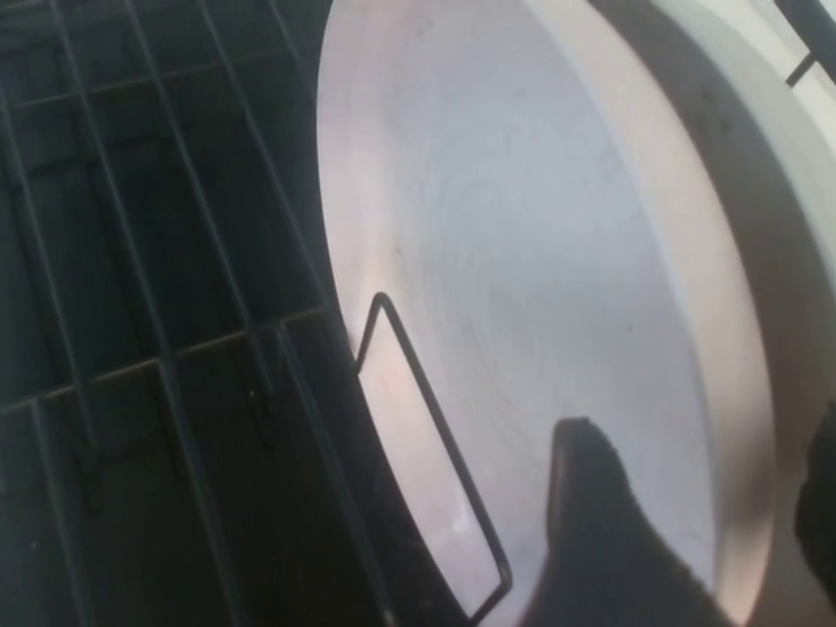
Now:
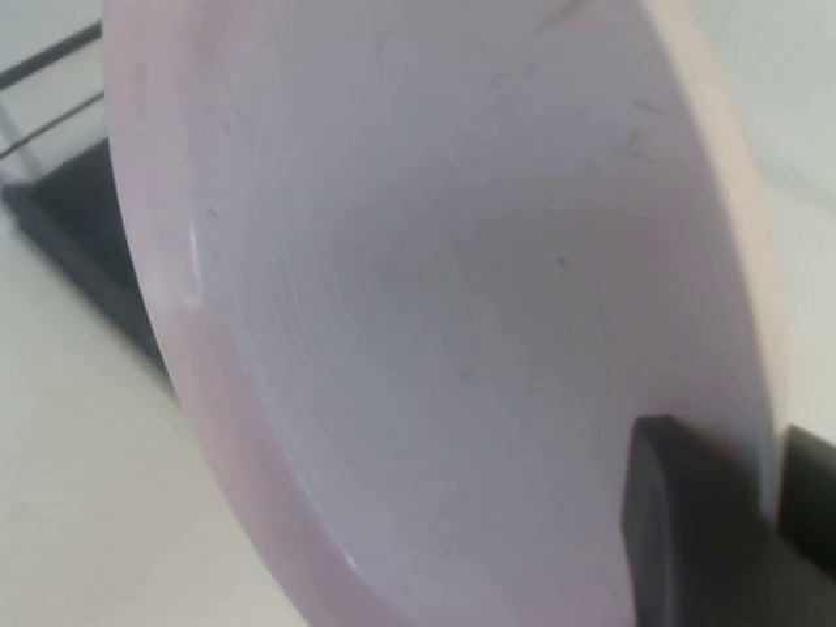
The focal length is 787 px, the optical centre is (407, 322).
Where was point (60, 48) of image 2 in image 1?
out of view
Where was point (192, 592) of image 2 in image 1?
out of view
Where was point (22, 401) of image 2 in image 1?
out of view
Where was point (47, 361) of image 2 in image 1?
out of view
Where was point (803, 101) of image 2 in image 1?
out of view
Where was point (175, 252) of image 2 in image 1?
out of view
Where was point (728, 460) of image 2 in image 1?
on the gripper
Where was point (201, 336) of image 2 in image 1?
out of view
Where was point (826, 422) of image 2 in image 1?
out of view
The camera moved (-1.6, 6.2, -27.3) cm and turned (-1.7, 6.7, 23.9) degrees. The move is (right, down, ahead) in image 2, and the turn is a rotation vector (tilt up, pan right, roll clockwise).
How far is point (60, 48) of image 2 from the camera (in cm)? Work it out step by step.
Same point in image 1: out of view, so can't triangulate
Depth by eye ≈ 64.7 cm
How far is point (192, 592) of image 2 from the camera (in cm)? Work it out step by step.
Same point in image 1: out of view, so can't triangulate
Depth by eye ≈ 48.1 cm
